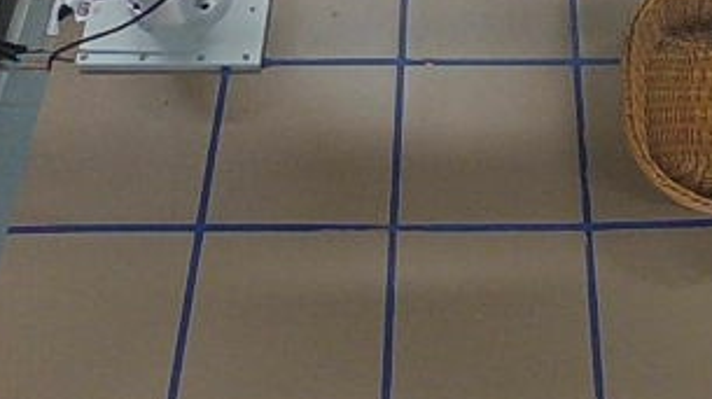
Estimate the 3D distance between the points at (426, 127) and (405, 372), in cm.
31.5
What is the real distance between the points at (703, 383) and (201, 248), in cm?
61.4
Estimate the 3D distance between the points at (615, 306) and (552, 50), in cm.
36.5
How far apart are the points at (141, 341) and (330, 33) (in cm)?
46.7
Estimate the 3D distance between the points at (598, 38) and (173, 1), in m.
0.576
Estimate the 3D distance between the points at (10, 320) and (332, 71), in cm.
48.8
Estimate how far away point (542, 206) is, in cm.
107.7
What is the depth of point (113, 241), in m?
1.056
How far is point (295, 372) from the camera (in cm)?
97.9
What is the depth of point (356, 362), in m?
0.983
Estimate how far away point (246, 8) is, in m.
1.216
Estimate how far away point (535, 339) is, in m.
0.995
